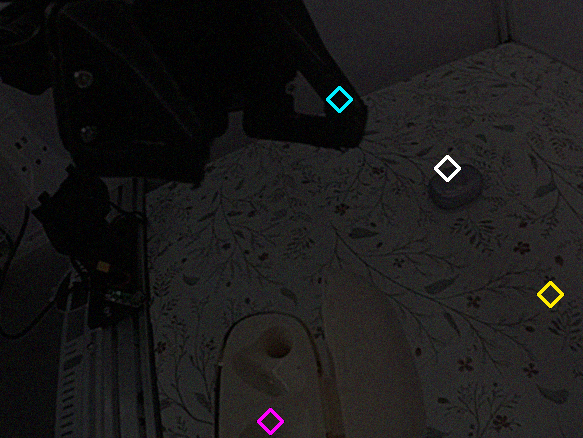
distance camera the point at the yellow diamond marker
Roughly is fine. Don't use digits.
thirty-four centimetres
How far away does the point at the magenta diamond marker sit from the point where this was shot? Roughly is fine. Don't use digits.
eight centimetres
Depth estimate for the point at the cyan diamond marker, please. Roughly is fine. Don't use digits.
fourteen centimetres
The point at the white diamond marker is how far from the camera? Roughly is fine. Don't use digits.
forty-six centimetres
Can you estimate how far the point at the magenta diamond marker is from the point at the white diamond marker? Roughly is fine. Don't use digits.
forty-three centimetres
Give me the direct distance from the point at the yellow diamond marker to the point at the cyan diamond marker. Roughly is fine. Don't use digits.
thirty-one centimetres
